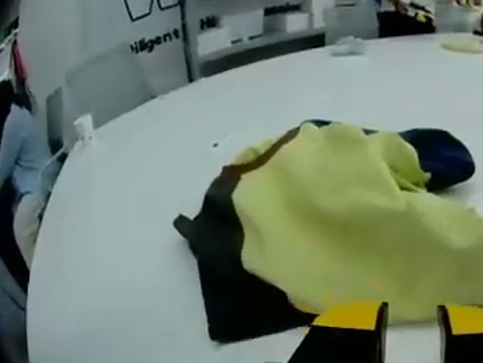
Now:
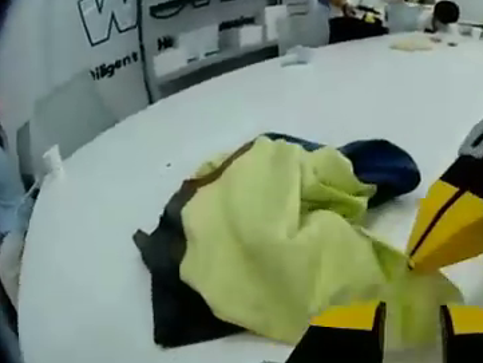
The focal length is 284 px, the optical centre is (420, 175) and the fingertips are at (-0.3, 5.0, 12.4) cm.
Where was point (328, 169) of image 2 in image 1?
[392, 154]
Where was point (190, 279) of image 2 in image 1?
[253, 266]
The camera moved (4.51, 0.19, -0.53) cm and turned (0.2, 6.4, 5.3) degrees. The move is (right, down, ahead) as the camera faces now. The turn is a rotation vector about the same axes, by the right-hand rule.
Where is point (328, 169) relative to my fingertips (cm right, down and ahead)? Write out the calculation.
Same point in image 1: (392, 154)
Lens distortion: too large to triangulate
Estimated depth ≈ 26.2 cm
Right of the camera ≈ -8.8 cm
Down from the camera ≈ -0.6 cm
From the fingertips = (right, down, depth) - fingertips = (-8.8, -0.6, 26.2) - (-0.3, 5.0, 12.4) = (-8.5, -5.6, 13.8) cm
Is that point where the fingertips would close? no
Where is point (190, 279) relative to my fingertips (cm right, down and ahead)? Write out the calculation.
Same point in image 1: (253, 266)
Lens distortion: too large to triangulate
Estimated depth ≈ 17.2 cm
Right of the camera ≈ -19.7 cm
Down from the camera ≈ 8.9 cm
From the fingertips = (right, down, depth) - fingertips = (-19.7, 8.9, 17.2) - (-0.3, 5.0, 12.4) = (-19.4, 3.9, 4.8) cm
Is that point where the fingertips would close? no
